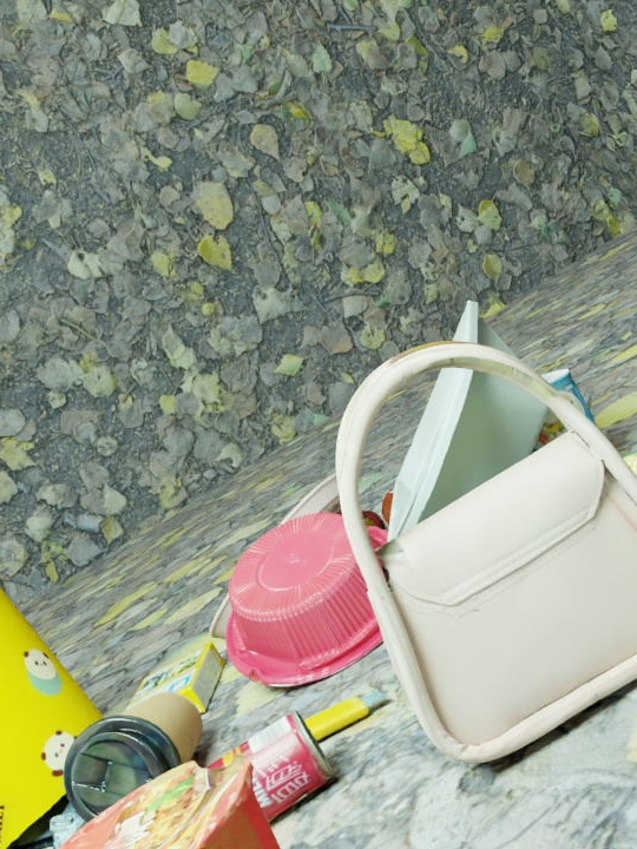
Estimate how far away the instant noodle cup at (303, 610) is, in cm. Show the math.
Edges: (267, 531), (318, 680)
Physical size across the line of sight ≈ 14.7 cm
Size in pixels = √((318 − 267)² + (680 − 531)²) = 157 px
Focal length ≈ 1080 px
Distance = focal length × physical size ÷ size in pixels = 1080 × 14.7 ÷ 157 = 101.1 cm
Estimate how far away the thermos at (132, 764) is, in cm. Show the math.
Edges: (64, 789), (199, 710)
Physical size across the line of sight ≈ 12.7 cm
Size in pixels = √((199 − 64)² + (789 − 710)²) = 156 px
Distance = focal length × physical size ÷ size in pixels = 1080 × 12.7 ÷ 156 = 87.9 cm
